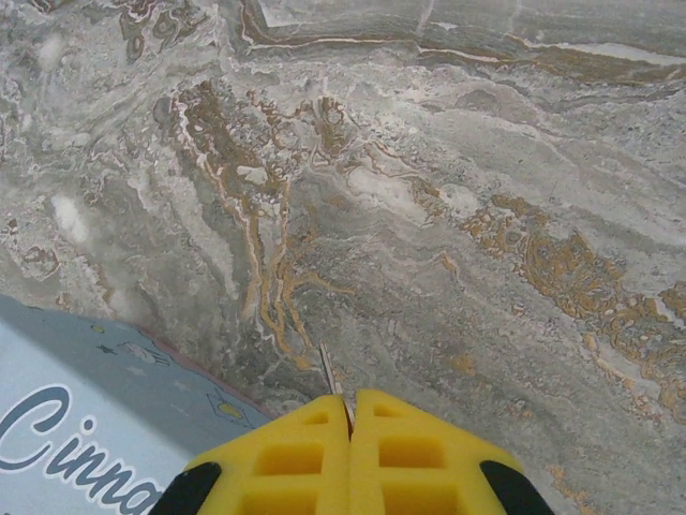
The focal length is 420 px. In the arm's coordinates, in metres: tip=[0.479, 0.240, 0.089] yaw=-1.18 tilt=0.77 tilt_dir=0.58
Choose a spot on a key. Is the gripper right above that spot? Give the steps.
Key: at (329, 368)
Spot straight below the gripper: (381, 407)
Gap right in the image: about -0.020 m
Gap up in the image: about 0.015 m
Image right, in the arm's axes = (cos(yaw), sin(yaw)) = (cos(-1.18), sin(-1.18)) = (0.381, -0.925)
Image up, in the arm's axes = (-sin(yaw), cos(yaw)) = (0.925, 0.381)
Move = gap right * image right + gap up * image up = -0.020 * (0.381, -0.925) + 0.015 * (0.925, 0.381) = (0.006, 0.024) m
New position = tip + move = (0.479, 0.240) + (0.006, 0.024) = (0.485, 0.264) m
Distance to move = sqrt(0.006^2 + 0.024^2) = 0.025 m
Lined up (within 0.02 m)? 0.025 >= 0.02, so no
